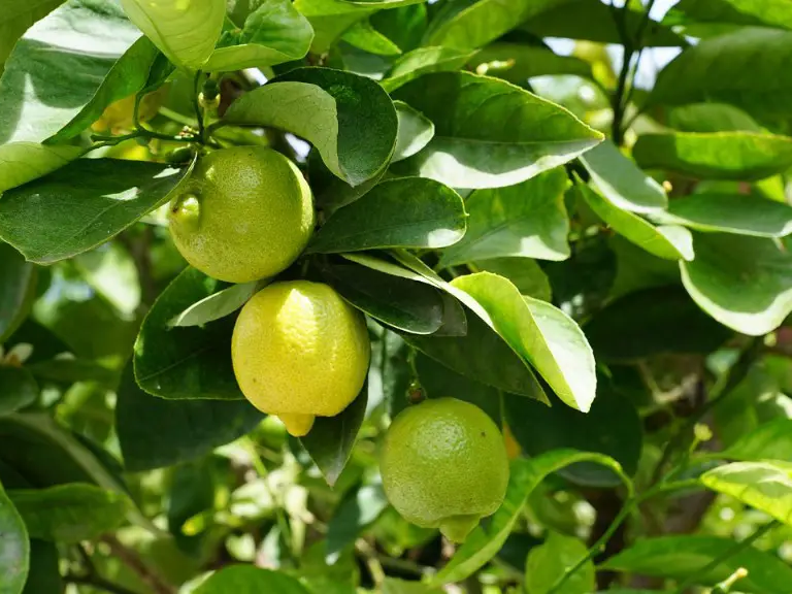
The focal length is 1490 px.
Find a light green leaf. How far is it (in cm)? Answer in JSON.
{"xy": [491, 131], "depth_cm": 75.6}
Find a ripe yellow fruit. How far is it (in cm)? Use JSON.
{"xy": [299, 352], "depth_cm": 68.1}
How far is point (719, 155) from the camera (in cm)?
88.8
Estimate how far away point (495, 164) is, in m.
0.747
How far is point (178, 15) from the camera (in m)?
0.621
